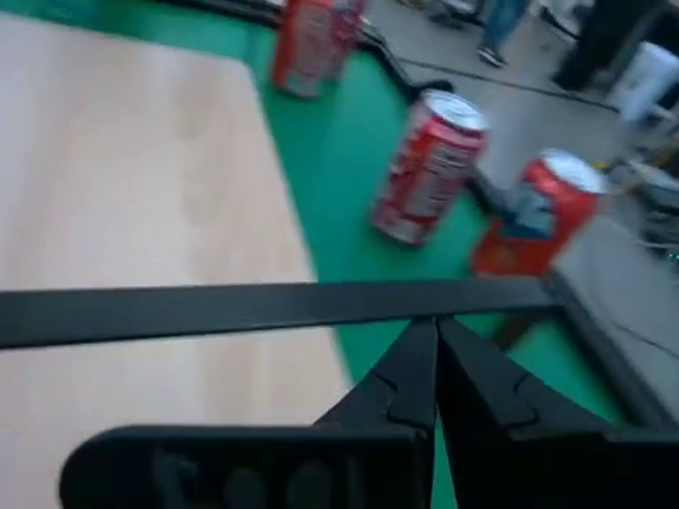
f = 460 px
**Question:** In the image from the wrist camera, what shift lines the gripper up on the red can at column 444, row 140?
A. 27 mm to the left and 18 mm up B. 27 mm to the right and 18 mm up
**Answer:** B. 27 mm to the right and 18 mm up

**Question:** find the forward offset of the red can at column 444, row 140 from the fingertips along the gripper's axis
A. 252 mm B. 176 mm
**Answer:** A. 252 mm

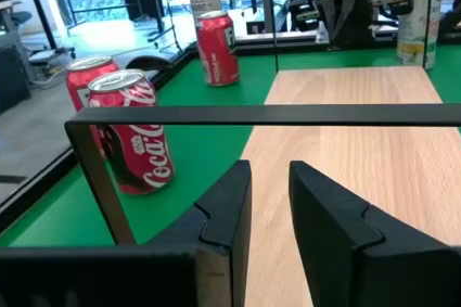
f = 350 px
**Question:** find the forward offset of the board at column 408, row 167 from the fingertips along the gripper's axis
A. 322 mm B. 152 mm
**Answer:** B. 152 mm

